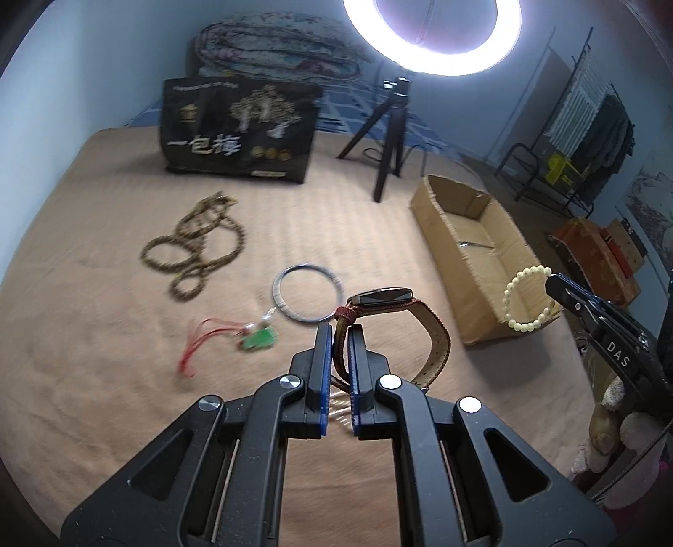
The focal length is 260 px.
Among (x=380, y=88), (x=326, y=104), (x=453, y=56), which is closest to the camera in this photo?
(x=453, y=56)

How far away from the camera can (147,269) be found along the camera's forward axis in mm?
221

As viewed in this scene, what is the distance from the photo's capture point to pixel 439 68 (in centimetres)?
27.5

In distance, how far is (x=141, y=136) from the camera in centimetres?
36.5

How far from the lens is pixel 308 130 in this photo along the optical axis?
0.318 m

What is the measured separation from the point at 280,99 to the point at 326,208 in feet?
0.545

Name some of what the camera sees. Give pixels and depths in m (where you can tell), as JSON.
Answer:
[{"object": "brown-strapped watch", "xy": [388, 300], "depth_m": 0.116}, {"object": "black tripod", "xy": [388, 139], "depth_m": 0.362}, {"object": "brown bead necklace", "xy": [194, 248]}, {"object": "metal rack", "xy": [536, 162]}, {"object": "black printed bag", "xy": [239, 130], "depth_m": 0.306}, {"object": "dark bangle", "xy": [306, 292]}]

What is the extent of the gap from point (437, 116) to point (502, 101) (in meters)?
0.615

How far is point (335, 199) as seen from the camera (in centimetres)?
37.2

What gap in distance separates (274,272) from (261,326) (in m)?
0.064

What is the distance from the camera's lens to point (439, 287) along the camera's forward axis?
31.2 centimetres

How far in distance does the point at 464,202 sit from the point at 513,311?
0.211 metres

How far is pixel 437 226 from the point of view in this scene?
319mm

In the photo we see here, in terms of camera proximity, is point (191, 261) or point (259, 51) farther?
point (259, 51)

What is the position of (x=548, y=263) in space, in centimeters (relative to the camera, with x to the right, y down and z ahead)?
(120.8, -1.4, 112.6)

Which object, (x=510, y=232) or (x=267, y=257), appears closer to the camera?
(x=267, y=257)

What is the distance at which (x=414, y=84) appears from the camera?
134.4cm

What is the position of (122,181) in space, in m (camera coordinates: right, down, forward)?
(-0.337, -0.132, 0.284)
